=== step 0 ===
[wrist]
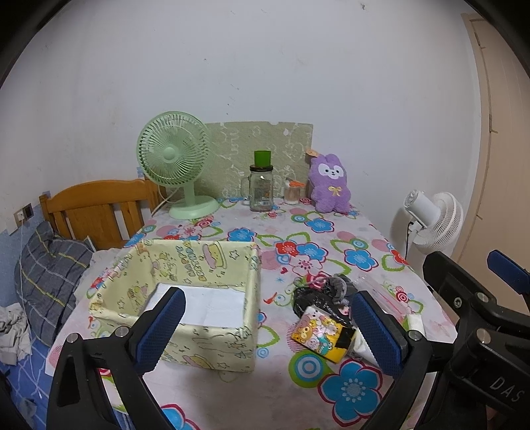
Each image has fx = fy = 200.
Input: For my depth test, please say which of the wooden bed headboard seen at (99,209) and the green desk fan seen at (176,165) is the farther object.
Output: the wooden bed headboard
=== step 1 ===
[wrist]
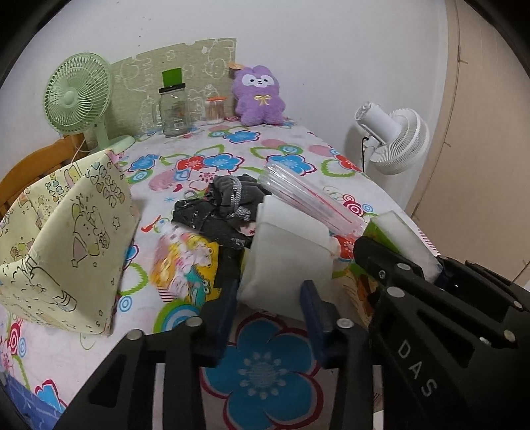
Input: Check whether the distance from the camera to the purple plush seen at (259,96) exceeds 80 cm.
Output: no
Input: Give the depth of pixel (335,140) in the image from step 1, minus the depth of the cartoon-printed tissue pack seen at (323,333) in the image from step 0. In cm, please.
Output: 52 cm
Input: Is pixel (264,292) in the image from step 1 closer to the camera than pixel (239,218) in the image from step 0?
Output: yes
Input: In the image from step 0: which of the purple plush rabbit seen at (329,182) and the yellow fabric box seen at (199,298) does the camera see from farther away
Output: the purple plush rabbit
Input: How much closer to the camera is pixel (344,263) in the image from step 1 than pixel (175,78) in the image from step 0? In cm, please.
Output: 35 cm
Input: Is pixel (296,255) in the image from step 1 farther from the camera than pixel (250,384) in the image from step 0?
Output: no
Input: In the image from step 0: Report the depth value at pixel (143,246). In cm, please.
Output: roughly 29 cm
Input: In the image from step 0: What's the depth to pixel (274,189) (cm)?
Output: roughly 76 cm
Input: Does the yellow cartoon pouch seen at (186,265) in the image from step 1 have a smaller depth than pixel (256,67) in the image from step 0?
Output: yes
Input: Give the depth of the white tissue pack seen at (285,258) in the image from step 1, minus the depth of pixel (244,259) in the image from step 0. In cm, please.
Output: -17 cm
